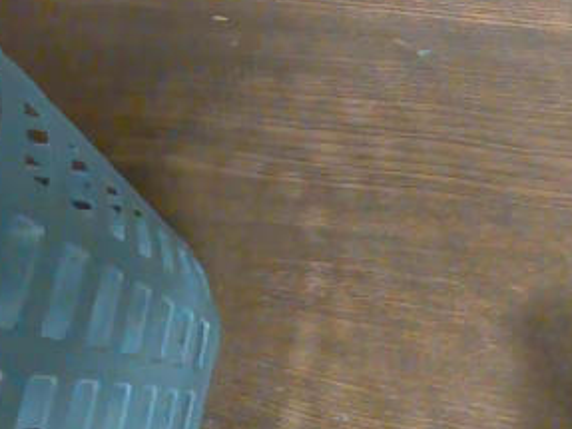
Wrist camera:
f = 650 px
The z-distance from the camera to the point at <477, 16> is 14in.
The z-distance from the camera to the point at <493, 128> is 13in.
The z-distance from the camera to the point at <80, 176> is 8in.
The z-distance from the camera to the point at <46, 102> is 8in.
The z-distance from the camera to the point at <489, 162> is 13in.
